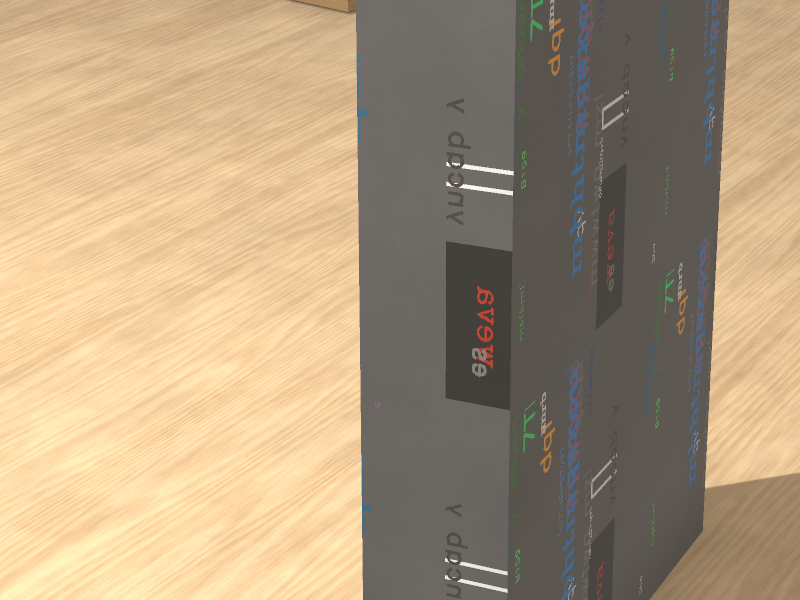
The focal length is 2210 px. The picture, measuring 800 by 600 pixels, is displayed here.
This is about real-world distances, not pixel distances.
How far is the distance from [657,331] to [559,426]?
3.84 inches

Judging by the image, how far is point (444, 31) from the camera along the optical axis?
66.3cm

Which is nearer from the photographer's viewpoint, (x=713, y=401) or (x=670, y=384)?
(x=670, y=384)

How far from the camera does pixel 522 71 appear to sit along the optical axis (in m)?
0.66

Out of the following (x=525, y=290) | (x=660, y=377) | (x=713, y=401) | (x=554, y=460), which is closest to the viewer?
(x=525, y=290)

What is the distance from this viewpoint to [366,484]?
73.0 centimetres

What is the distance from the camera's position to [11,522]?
93.3 centimetres

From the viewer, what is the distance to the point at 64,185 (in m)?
1.36

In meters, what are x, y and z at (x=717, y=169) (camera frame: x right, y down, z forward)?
(0.124, -0.051, 0.861)

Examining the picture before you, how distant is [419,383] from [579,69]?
0.11 meters

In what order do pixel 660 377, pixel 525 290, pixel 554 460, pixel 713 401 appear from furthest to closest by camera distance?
pixel 713 401 → pixel 660 377 → pixel 554 460 → pixel 525 290

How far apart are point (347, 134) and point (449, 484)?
765 mm

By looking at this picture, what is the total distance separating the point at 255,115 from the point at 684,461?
2.239 ft

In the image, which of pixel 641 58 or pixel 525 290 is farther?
pixel 641 58

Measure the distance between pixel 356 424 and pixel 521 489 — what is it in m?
0.32

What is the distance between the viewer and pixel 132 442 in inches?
39.69

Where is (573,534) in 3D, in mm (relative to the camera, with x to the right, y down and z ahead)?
(60, 82, 771)

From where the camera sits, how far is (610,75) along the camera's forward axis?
733mm

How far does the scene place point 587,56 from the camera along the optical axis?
0.71m

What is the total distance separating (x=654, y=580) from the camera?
86.9cm

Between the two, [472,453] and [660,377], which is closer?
[472,453]

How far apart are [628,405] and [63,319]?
43.3 cm

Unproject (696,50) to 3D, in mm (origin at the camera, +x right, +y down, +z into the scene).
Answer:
(109, -92, 813)
